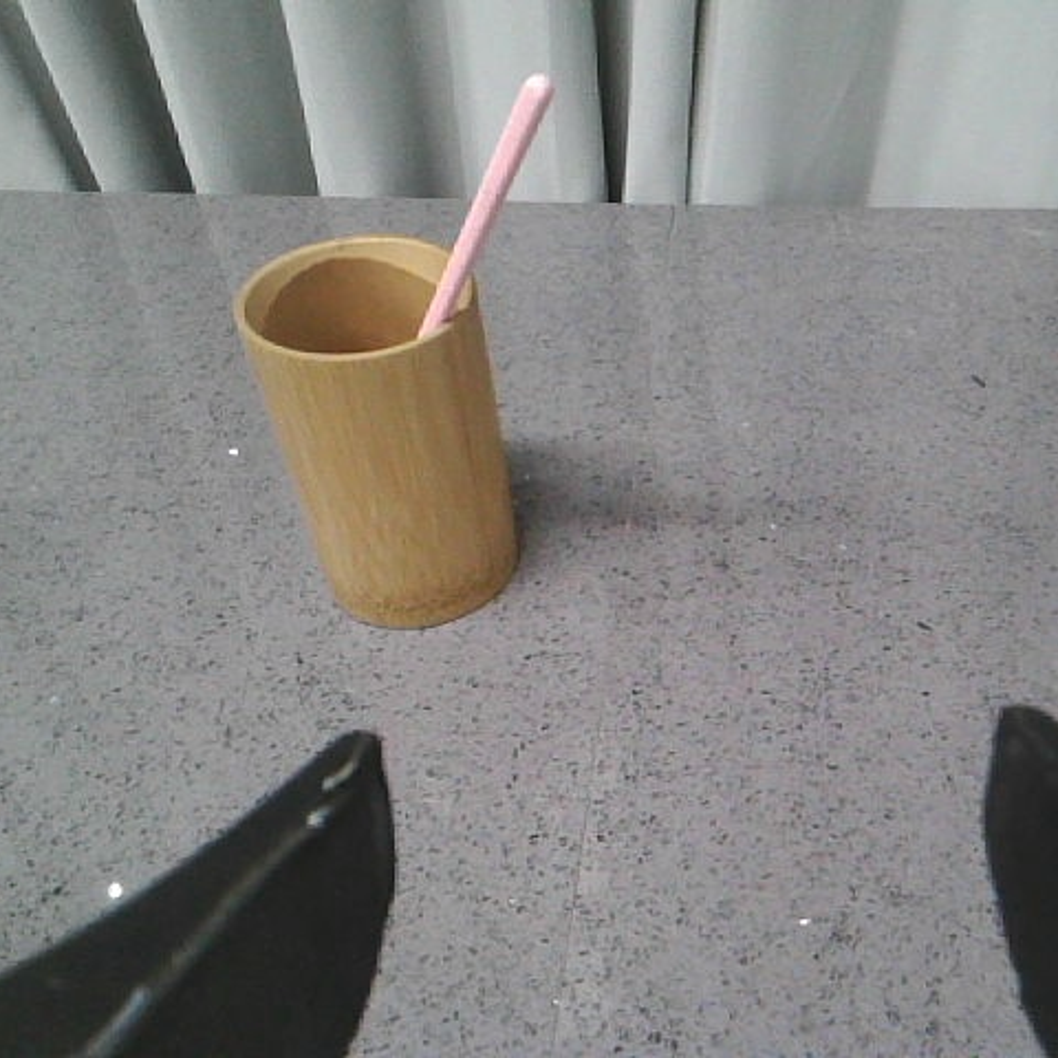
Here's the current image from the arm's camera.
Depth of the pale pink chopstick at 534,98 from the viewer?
~0.29m
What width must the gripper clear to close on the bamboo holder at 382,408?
~0.07m
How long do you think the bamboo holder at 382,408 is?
~0.15m
